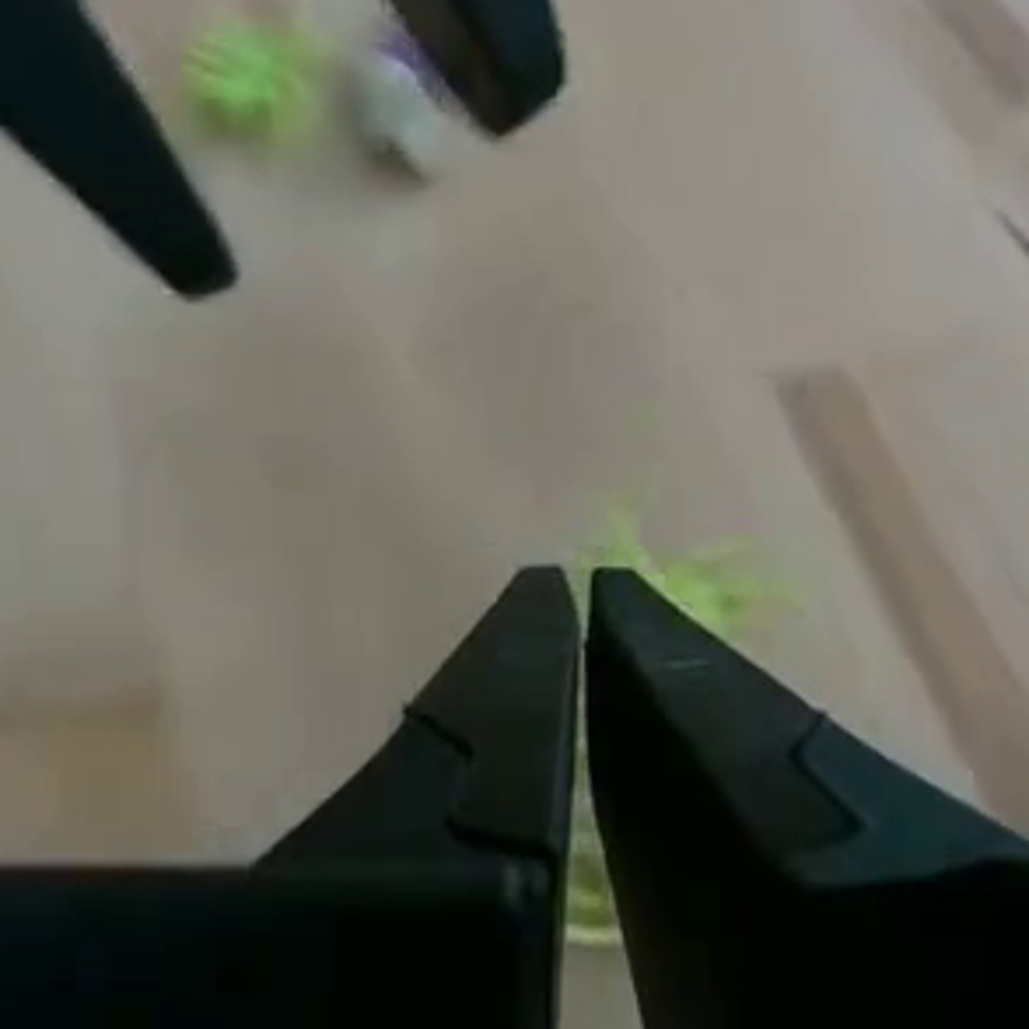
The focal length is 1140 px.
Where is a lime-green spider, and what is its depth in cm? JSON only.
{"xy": [253, 64], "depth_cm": 19.0}
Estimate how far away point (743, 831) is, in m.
0.063
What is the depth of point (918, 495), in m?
0.147
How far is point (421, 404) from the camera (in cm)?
15.8
